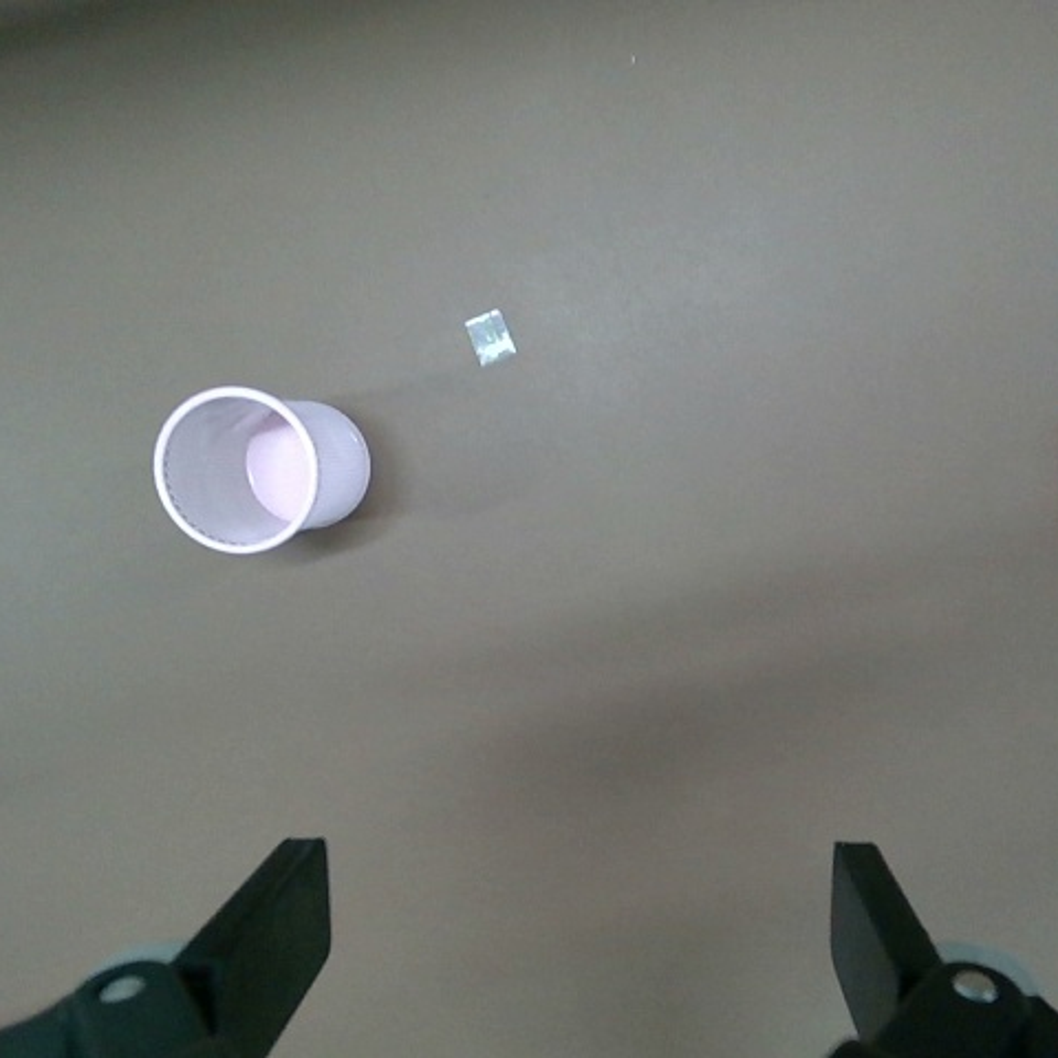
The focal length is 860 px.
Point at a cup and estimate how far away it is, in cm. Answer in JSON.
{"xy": [256, 468], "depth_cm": 53.5}
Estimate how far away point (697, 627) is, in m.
0.564
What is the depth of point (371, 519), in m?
0.557
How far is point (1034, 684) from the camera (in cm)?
56.6
